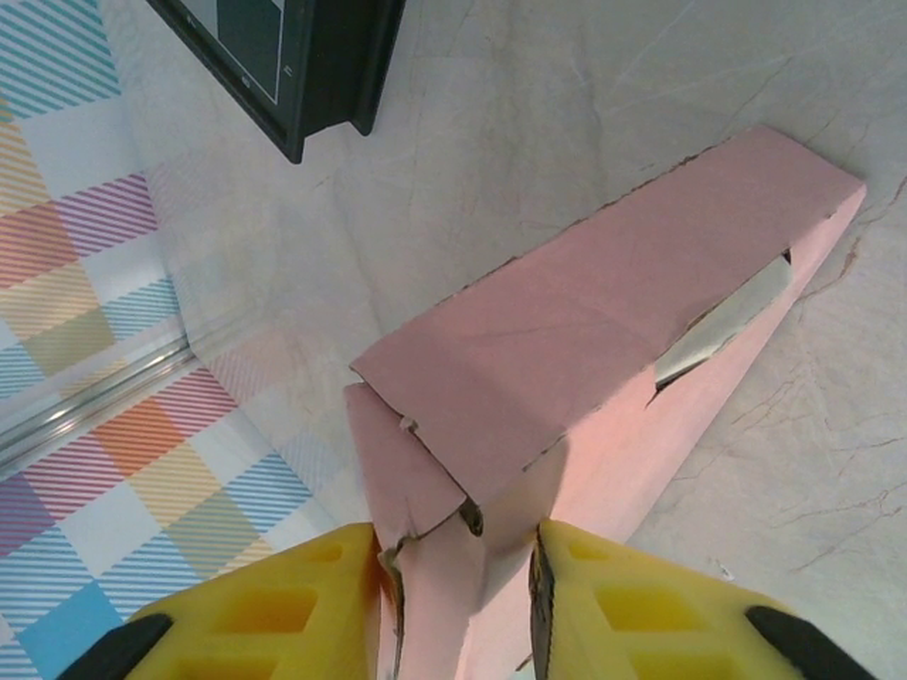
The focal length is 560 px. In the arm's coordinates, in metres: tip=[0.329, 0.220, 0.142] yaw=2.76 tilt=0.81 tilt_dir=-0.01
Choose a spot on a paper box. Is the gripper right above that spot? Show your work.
Paper box: pixel (553, 393)
Where the gripper would land: (455, 551)
Error right in the image ~ 0.001 m
Error up in the image ~ 0.023 m
Image right, in the arm's axes = (cos(yaw), sin(yaw)) = (cos(2.76), sin(2.76)) = (-0.928, 0.372)
Image up, in the arm's axes = (-sin(yaw), cos(yaw)) = (-0.372, -0.928)
Move = error right * image right + error up * image up = 0.001 * (-0.928, 0.372) + 0.023 * (-0.372, -0.928) = (-0.009, -0.021) m
Goal = tip + move = (0.329, 0.220) + (-0.009, -0.021) = (0.320, 0.199) m
Length of the move = sqrt((-0.009)**2 + (-0.021)**2) = 0.023 m
Lined up (within 0.02 m)? 0.023 >= 0.02, so no
